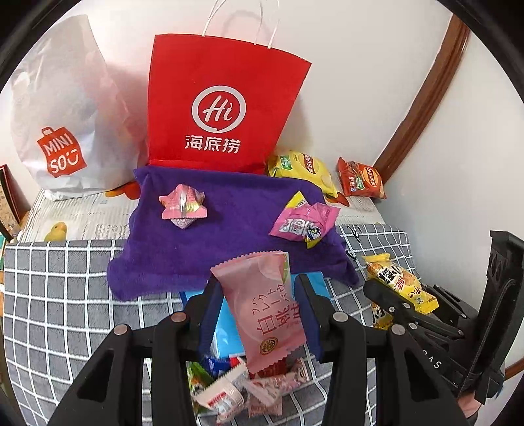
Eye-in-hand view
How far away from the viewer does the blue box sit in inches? It's roughly 7.0 in from the lens.
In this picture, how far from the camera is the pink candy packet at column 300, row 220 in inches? The camera is 12.7 in from the pink candy packet at column 300, row 220.
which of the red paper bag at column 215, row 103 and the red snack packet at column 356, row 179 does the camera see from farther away The red snack packet, by depth.
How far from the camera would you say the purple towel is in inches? Estimated at 9.7 in.
